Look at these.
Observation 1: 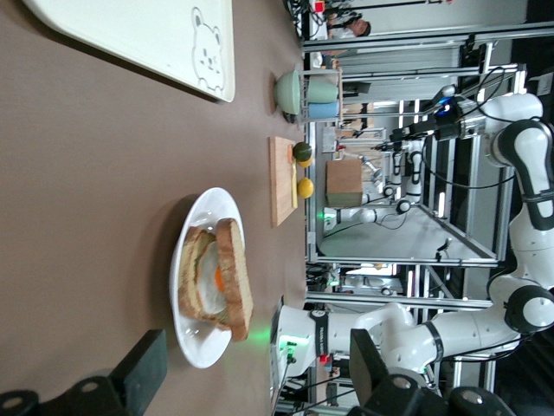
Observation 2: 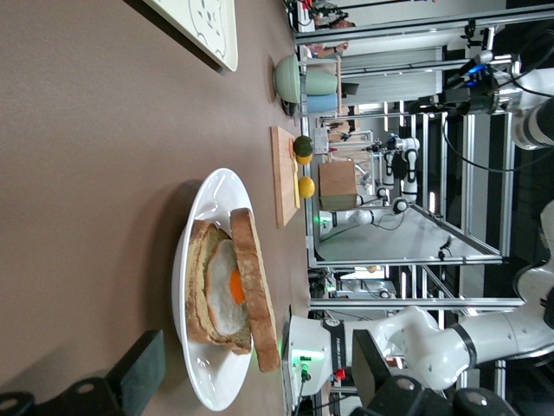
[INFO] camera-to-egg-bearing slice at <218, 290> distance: 30.1 cm
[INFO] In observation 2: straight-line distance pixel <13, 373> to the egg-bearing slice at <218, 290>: 17.1 cm
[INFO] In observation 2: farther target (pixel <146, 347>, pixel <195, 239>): Pixel <195, 239>
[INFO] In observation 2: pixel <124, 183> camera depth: 21.9 cm
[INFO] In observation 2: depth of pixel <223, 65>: 40.4 cm
